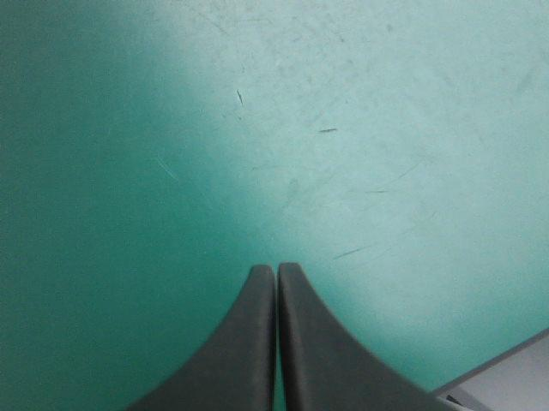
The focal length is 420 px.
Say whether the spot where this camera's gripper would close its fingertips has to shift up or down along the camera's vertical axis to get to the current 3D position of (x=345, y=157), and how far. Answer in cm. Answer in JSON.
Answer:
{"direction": "up", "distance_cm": 4.5}

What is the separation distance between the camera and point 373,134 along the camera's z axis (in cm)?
21.1

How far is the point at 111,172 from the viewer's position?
0.723 ft

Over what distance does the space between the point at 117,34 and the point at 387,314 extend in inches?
7.99

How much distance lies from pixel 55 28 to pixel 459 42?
21.9 cm

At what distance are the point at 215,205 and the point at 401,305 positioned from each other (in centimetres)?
9.9

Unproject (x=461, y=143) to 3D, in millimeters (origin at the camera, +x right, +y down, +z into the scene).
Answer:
(91, -20, 205)

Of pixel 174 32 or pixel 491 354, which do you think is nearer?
pixel 491 354

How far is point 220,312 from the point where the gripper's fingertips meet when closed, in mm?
88

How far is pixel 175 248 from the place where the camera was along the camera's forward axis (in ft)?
0.683

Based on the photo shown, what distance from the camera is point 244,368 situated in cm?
6.9

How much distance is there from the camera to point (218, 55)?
0.229m

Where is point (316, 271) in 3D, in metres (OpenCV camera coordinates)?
(0.021, 0.041, 0.199)

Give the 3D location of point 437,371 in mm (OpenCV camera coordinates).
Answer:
(71, 80, 184)

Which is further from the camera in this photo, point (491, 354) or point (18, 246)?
point (18, 246)

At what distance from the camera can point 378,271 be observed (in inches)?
7.71

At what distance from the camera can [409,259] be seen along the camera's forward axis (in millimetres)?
196

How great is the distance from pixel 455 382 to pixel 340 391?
5.84 inches

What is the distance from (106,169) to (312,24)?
13.3cm

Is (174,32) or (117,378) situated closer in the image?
(117,378)

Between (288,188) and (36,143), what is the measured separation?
13.7 centimetres

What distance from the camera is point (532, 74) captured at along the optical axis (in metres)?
0.207

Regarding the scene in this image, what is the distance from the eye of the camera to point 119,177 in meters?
0.219

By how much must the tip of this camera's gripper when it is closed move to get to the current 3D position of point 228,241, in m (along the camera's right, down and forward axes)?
(-0.022, -0.004, 0.086)

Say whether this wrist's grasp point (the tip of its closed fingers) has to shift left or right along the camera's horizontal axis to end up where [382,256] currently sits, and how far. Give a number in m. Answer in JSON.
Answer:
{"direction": "right", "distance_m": 0.050}
